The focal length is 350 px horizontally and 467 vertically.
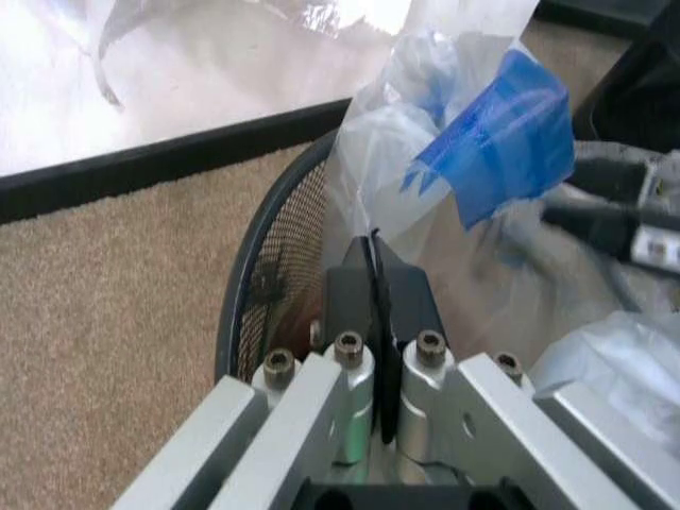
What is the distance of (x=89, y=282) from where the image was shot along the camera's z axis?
0.383 metres

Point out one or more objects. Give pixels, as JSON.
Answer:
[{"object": "garbage bag", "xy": [425, 159]}]

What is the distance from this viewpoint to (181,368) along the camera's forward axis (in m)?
0.376

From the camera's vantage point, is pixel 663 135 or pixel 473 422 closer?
pixel 473 422

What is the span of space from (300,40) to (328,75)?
0.213 feet

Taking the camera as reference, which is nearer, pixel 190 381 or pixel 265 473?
pixel 265 473

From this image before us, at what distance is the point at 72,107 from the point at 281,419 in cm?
39.0

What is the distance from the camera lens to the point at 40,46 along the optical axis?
0.288 meters

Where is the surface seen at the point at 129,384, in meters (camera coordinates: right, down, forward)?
(-0.221, 0.100, 0.357)

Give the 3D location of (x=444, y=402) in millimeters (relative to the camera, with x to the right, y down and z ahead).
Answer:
(25, 26, 83)

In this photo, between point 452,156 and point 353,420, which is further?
point 452,156

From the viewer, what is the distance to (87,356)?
1.171 ft

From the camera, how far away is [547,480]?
0.186 ft

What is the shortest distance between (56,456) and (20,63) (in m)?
0.266

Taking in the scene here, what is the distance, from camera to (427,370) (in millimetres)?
86

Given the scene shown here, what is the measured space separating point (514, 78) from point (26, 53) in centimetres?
37.5

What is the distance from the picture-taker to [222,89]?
39.9 centimetres

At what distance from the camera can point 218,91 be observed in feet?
1.304
